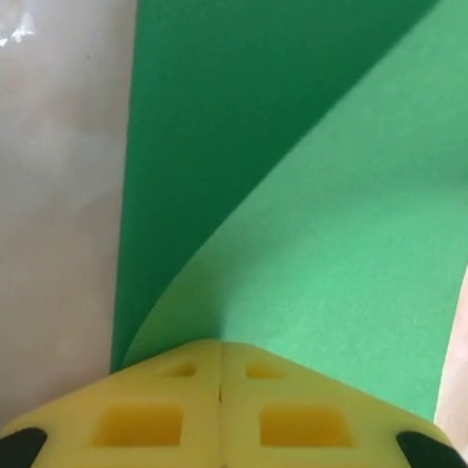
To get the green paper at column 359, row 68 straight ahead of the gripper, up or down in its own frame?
up

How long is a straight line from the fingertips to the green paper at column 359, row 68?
approx. 6cm

